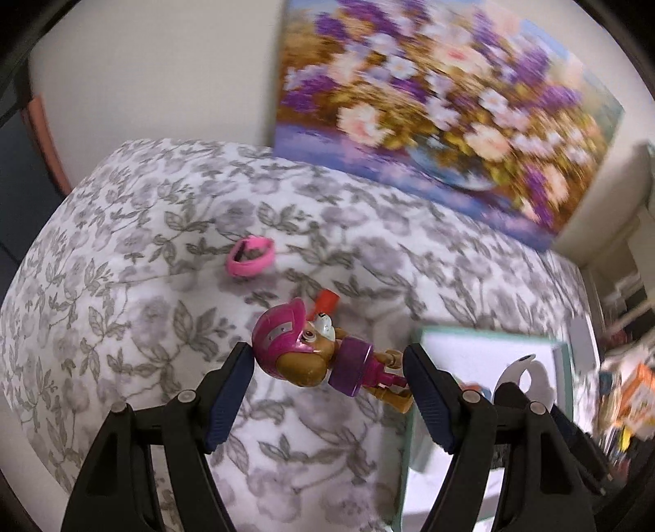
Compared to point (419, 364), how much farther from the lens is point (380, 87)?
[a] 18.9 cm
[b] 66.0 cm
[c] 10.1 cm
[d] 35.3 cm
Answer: [a] 18.9 cm
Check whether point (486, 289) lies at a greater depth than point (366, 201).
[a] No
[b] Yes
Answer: [a] No
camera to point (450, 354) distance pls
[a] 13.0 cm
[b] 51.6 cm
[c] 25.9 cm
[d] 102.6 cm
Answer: [c] 25.9 cm
